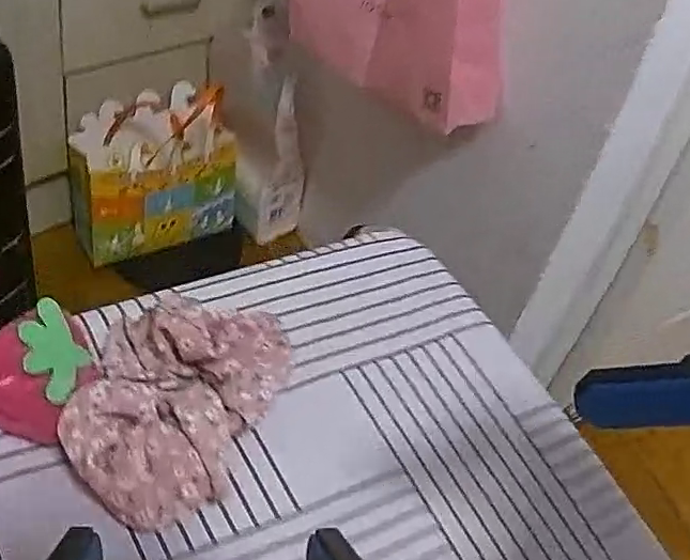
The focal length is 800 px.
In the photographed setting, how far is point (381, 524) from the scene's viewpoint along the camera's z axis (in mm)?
344

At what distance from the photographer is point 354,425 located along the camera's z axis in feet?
1.240

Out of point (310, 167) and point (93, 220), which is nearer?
point (93, 220)

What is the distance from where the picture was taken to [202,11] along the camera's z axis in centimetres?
119.1

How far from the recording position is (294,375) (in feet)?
1.282

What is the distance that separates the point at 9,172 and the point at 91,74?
12.29 inches

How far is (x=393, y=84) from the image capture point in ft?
3.049

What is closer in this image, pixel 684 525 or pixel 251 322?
pixel 251 322

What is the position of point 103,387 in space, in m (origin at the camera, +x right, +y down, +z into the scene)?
(-0.099, 0.044, 0.318)

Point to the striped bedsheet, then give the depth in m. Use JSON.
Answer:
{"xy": [400, 386], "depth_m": 0.402}

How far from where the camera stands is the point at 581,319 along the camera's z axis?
1.052m

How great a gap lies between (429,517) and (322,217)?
102.5 centimetres

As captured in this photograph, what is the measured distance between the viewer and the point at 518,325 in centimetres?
99.7

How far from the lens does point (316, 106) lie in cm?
122.3

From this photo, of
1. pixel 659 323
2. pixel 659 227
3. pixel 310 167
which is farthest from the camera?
pixel 310 167

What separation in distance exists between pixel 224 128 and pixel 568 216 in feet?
1.929

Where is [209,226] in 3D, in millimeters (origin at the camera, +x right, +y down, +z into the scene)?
(-226, -92, 1331)

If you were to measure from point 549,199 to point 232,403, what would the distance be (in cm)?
64.1
